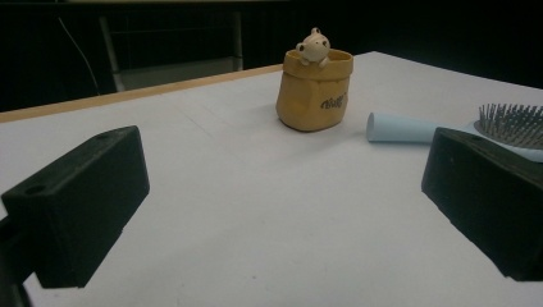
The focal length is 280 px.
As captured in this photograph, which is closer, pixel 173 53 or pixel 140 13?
pixel 140 13

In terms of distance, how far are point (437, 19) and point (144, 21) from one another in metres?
1.413

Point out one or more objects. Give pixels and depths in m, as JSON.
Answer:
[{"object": "blue handle", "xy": [401, 128], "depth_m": 0.286}, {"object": "yellow-brown pot", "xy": [314, 90], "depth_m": 0.288}]

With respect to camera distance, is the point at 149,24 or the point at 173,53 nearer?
the point at 149,24

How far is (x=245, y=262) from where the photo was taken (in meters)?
0.168

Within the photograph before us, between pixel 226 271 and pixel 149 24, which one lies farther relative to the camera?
pixel 149 24

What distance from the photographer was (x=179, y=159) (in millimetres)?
261

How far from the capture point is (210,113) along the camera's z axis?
353 mm

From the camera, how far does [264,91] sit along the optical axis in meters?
0.426

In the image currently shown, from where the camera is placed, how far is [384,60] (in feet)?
1.995

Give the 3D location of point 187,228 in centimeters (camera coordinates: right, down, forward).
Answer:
(-5.8, 5.1, 19.0)

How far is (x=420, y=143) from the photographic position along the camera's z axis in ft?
0.989

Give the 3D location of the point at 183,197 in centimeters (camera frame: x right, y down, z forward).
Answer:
(-6.9, 3.4, 21.6)

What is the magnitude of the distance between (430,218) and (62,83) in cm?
159.4

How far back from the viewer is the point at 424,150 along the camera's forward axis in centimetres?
29.0

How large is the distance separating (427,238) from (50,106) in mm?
448

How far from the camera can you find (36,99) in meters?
1.276

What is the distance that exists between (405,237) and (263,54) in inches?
75.20
